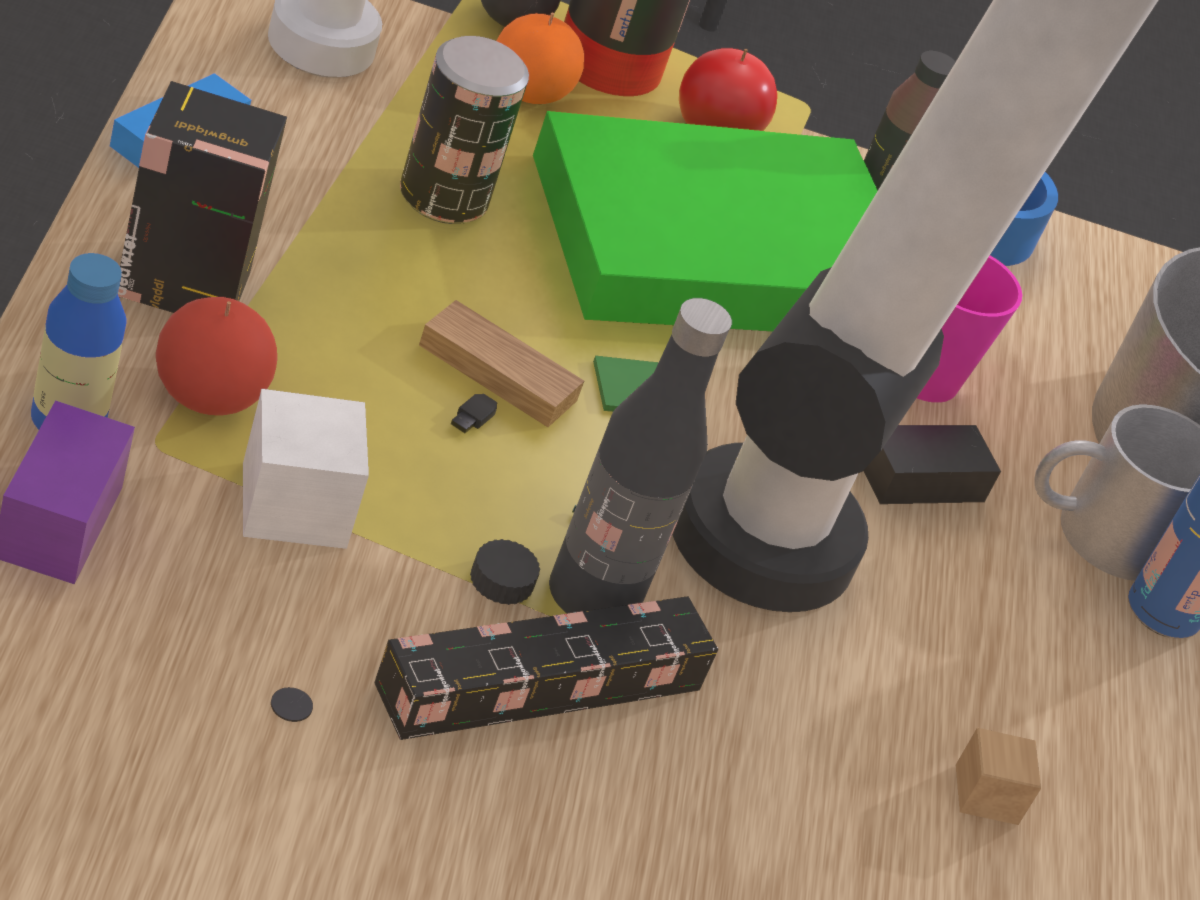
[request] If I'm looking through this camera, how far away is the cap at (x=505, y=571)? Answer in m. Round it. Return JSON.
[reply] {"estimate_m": 1.5}
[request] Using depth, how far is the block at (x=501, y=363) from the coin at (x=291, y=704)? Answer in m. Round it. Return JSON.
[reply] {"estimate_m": 0.3}
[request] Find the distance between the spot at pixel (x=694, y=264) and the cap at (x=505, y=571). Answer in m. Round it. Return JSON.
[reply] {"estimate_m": 0.3}
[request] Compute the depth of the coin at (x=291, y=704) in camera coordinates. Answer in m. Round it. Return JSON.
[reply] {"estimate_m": 1.4}
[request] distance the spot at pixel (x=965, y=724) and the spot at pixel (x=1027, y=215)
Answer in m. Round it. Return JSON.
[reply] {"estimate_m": 0.5}
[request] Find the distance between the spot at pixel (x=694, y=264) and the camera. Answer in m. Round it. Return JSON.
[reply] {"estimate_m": 1.8}
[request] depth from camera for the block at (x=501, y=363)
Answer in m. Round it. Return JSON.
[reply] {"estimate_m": 1.7}
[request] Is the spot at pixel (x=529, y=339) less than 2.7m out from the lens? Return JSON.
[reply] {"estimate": true}
